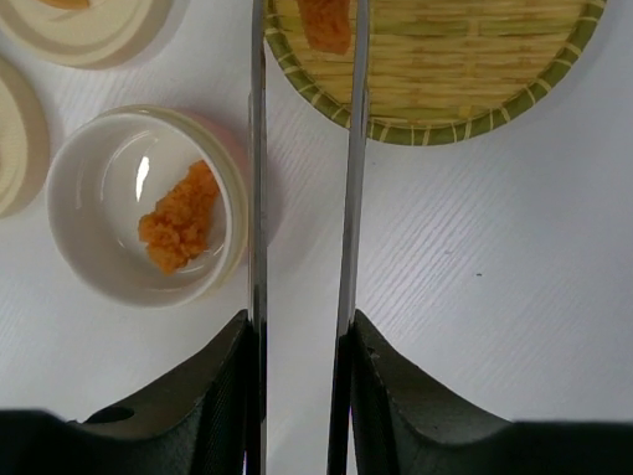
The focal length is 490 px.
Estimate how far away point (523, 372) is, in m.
0.313
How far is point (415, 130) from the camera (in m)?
0.264
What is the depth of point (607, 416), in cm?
31.3
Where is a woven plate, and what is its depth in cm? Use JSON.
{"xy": [477, 30], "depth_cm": 25.7}
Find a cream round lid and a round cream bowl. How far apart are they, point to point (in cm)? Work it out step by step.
Cream round lid: pixel (85, 8), depth ≈ 27.6 cm
Round cream bowl: pixel (121, 163), depth ≈ 29.8 cm
Gap in the image plane ≈ 8.6 cm
Depth gap = 29.8 - 27.6 = 2.2 cm
Straight-line distance = sqrt(gap in the image plane^2 + depth gap^2) = sqrt(8.6^2 + 2.2^2) = 8.9 cm
